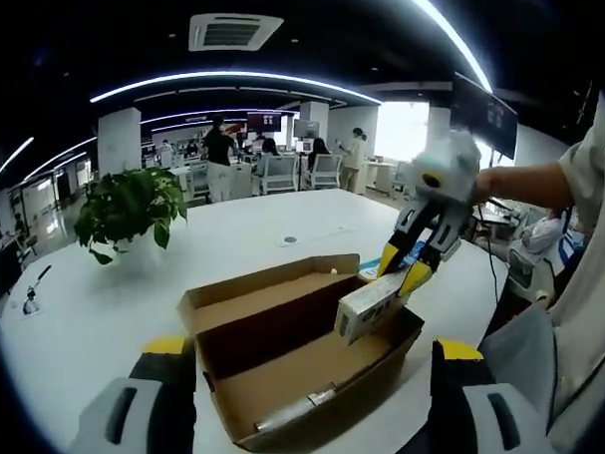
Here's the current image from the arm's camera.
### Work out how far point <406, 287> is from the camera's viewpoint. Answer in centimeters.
Approximately 20.5 cm

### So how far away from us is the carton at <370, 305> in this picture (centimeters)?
Approximately 19.2 cm

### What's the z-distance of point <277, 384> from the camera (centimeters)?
Approximately 24.0 cm

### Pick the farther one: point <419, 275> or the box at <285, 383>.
The box at <285, 383>

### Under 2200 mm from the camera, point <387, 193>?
No

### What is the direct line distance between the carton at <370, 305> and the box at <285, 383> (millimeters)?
Approximately 182 mm

